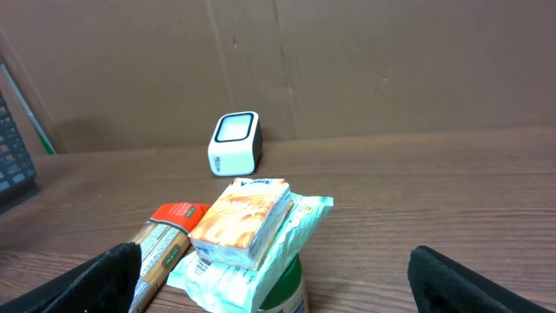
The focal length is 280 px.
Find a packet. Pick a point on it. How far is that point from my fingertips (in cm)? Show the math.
Where the fingertips would meet: at (275, 259), depth ~ 9.5 cm
Packet: at (234, 231), depth ~ 19.4 cm
Forward = object depth - fingertip depth = 19.4 - 9.5 = 9.9 cm
Right of the fingertips ~ -2.8 cm
Down from the fingertips ~ 1.8 cm
Straight-line distance = sqrt(forward**2 + right**2 + down**2) = sqrt(9.9**2 + (-2.8)**2 + 1.8**2) = 10.4 cm
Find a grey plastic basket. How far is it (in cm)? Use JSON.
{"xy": [18, 174], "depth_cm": 59.2}
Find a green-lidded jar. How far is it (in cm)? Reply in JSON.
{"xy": [287, 298], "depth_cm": 21.5}
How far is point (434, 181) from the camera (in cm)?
41.5
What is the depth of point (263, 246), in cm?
19.9
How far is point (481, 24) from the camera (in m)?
0.458
